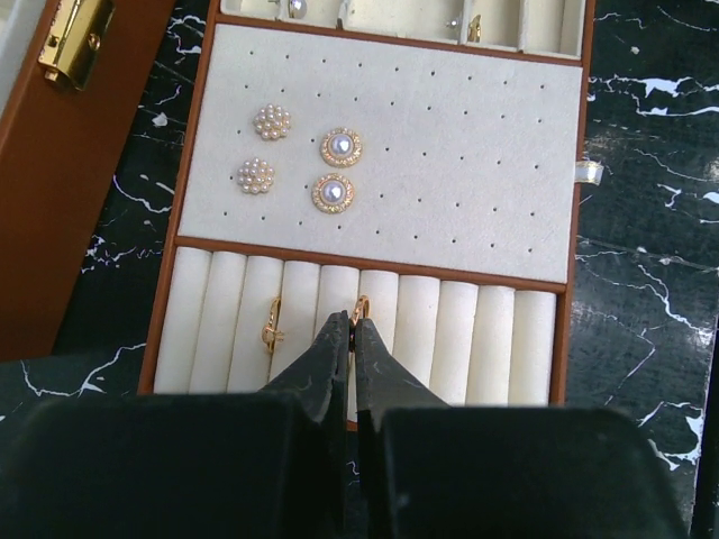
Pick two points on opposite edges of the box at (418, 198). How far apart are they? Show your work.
Physical size ≈ 15.3 cm
Endpoints: (177, 189), (577, 204)
Size in the image = √((577 - 177)² + (204 - 189)²) = 400 px
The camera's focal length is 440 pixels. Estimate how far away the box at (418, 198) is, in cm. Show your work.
Distance from the camera = focal length · physical size / size in the image = 440 · 15.3 / 400 = 16.8 cm
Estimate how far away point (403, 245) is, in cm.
16.5
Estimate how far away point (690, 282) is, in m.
0.189
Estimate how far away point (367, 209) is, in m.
0.167
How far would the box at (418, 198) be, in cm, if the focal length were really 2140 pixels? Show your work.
Distance from the camera = focal length · physical size / size in the image = 2140 · 15.3 / 400 = 81.9 cm
